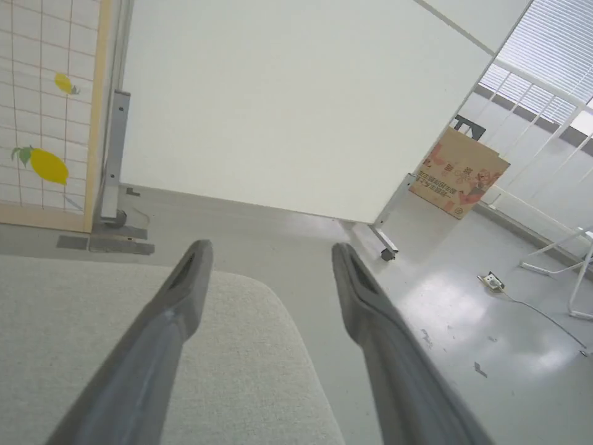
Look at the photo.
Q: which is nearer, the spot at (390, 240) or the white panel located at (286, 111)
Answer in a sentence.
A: The white panel located at (286, 111) sits closer.
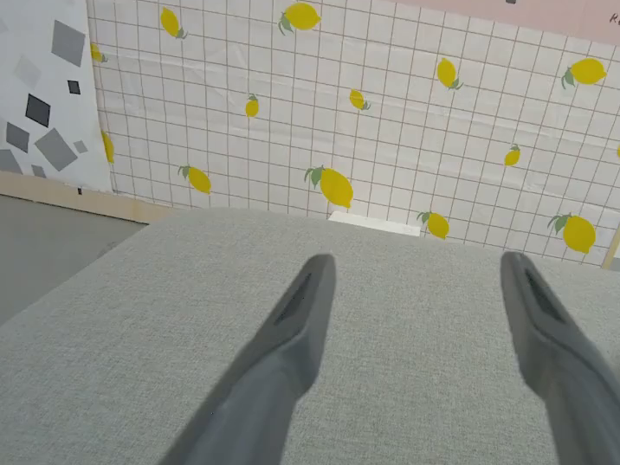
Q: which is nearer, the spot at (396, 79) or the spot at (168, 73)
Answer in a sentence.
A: The spot at (396, 79) sits closer.
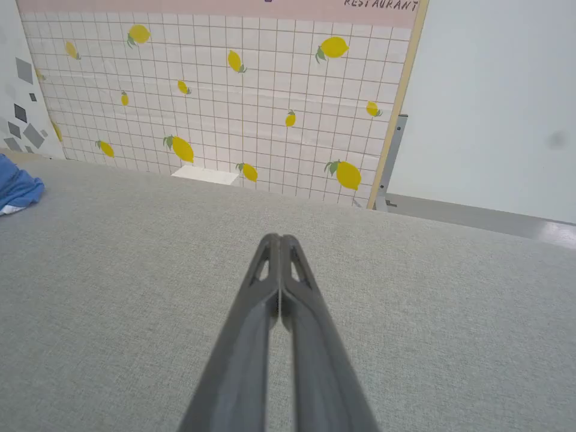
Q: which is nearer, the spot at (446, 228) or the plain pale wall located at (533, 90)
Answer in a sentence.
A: The spot at (446, 228) sits closer.
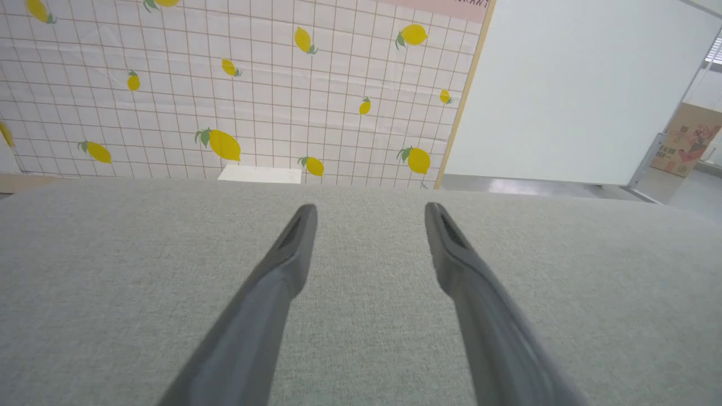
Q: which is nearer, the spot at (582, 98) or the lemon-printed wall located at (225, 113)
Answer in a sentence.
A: The lemon-printed wall located at (225, 113) sits closer.
